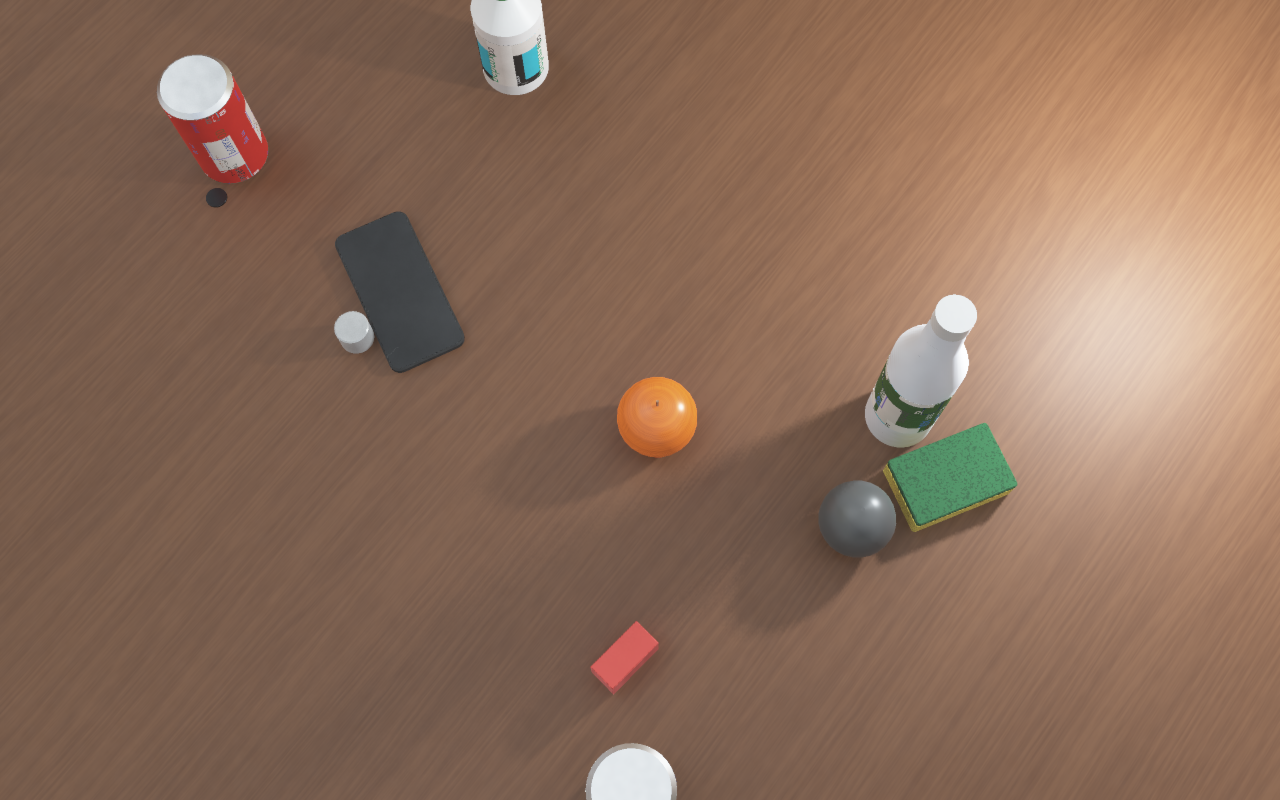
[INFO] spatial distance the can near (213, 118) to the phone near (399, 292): 21.7 centimeters
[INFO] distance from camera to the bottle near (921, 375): 102.1 centimeters
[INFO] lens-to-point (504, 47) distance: 120.8 centimeters
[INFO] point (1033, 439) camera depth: 116.7 centimeters
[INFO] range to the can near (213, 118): 114.8 centimeters
